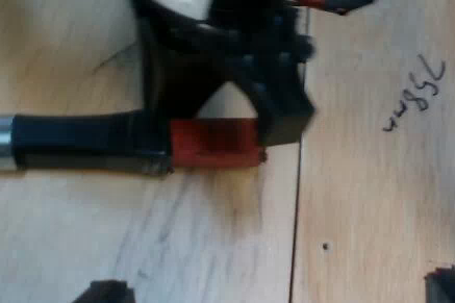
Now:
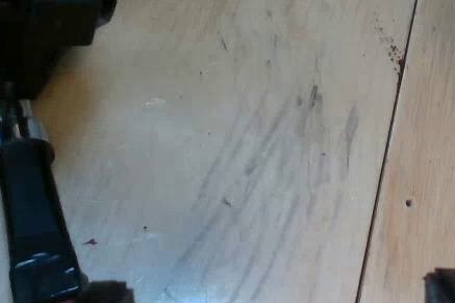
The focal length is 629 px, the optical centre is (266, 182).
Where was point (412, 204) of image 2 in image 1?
[329, 247]
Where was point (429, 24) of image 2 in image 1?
[322, 69]
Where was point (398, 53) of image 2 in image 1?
hidden
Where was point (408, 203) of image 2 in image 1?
[325, 247]
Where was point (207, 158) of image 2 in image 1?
[117, 233]
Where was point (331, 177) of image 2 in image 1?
[246, 232]
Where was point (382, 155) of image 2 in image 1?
[293, 203]
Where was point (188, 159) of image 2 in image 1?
[98, 237]
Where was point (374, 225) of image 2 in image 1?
[294, 273]
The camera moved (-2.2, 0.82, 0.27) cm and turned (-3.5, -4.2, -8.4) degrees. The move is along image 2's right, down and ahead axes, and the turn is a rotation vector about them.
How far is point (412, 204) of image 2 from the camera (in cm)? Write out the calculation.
Same point in image 1: (329, 247)
Lens distortion: small
Without the rotation = (329, 247) rotated by (3.5, 4.2, 8.4) degrees = (368, 221)
Shift in x = 368 - 412 = -44 px
Pixels from centre = 368 - 266 = 102 px
Depth = (focal length * move right - pixels from centre * move ahead) / shift = (629 * (-2.2) - 102 * 0.27) / (-44) = (-1383.8 - 27.54) / (-44) = -1411.34 / (-44) = 32.1 cm
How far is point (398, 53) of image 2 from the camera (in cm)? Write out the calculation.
Same point in image 1: hidden, so can't triangulate
Depth by eye ≈ 35.3 cm
